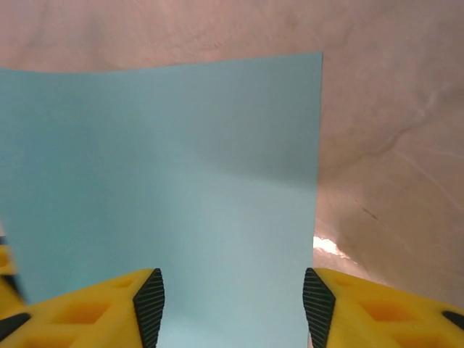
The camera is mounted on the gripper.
Which way should the end effector shift to line up with the paper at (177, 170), left or right?
1: right
2: left
2
Tell me the up/down offset of the paper relative to the end effector's line of sight in the wrist image. Measure in cm.
1.3 centimeters up
Measured only along the gripper's pointing direction, how far away from the fingertips is the paper?
1: 5.9 centimeters
2: 2.8 centimeters
3: 12.6 centimeters
1
